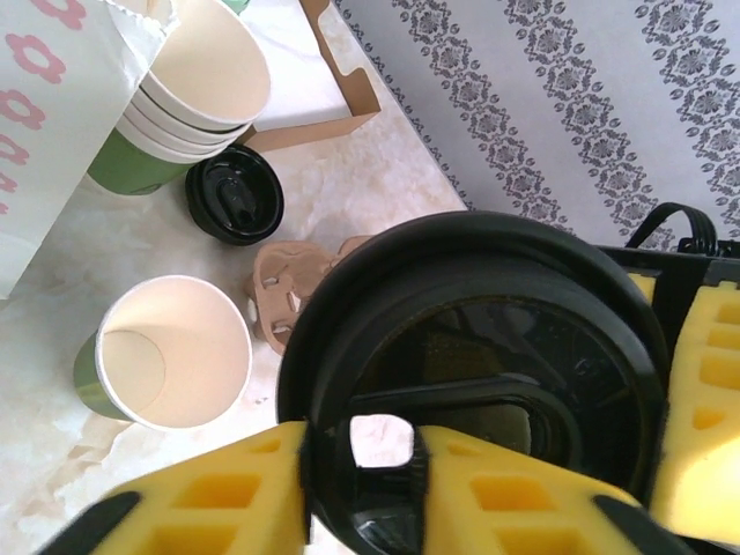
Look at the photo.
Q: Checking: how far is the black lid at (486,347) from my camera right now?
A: Approximately 3.4 inches.
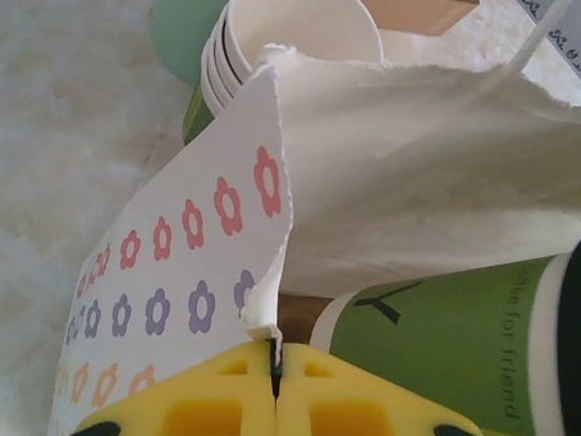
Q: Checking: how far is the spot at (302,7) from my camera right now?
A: Approximately 11.2 inches.
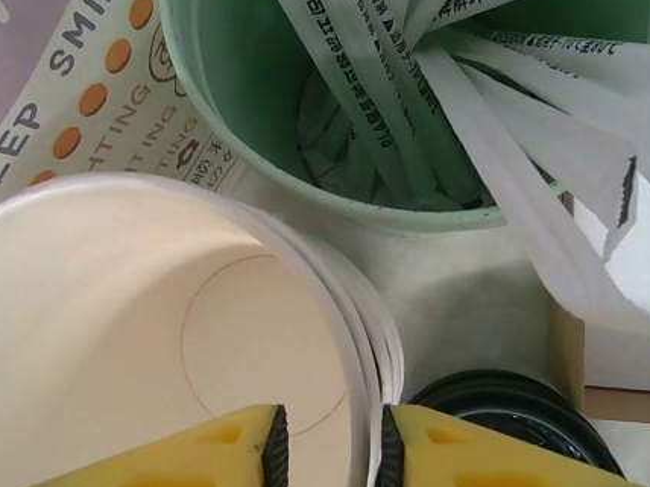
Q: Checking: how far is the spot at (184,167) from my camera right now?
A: Approximately 8.2 inches.
